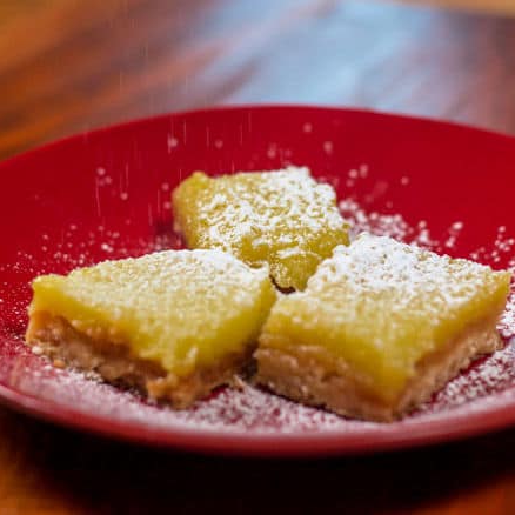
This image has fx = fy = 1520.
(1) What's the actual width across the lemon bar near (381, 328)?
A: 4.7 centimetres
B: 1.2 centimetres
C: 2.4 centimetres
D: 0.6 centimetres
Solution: A: 4.7 centimetres
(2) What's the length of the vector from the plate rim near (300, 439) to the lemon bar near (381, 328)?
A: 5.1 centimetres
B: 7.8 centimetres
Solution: A: 5.1 centimetres
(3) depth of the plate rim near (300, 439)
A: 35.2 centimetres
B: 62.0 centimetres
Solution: A: 35.2 centimetres
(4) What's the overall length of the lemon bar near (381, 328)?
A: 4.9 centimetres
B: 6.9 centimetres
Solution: B: 6.9 centimetres
